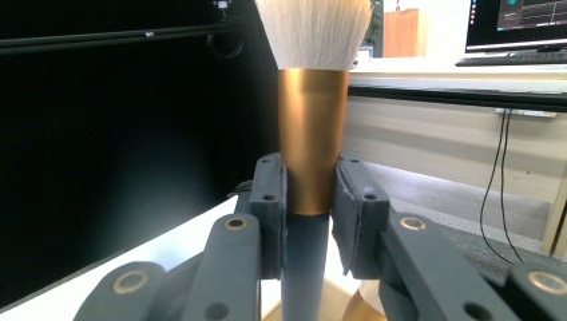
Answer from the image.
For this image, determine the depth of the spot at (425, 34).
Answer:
Approximately 2.96 metres
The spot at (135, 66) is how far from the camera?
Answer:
Approximately 1.13 metres
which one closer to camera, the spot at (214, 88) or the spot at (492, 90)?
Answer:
The spot at (492, 90)
